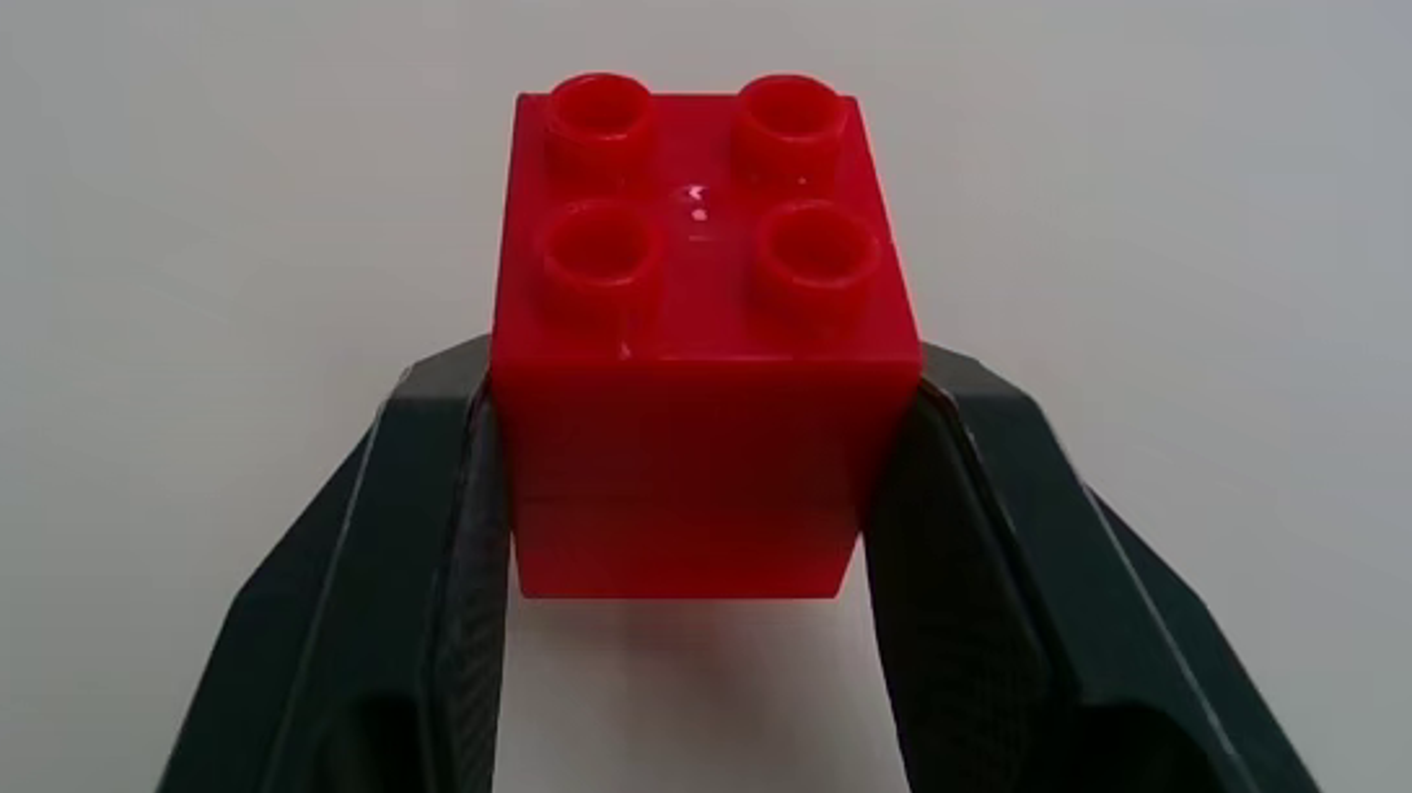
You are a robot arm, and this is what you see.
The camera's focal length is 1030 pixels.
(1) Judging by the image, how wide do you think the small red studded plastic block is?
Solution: 3.1 centimeters
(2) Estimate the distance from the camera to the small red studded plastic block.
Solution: 7.6 centimeters
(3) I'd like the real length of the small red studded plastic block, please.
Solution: 4.7 centimeters
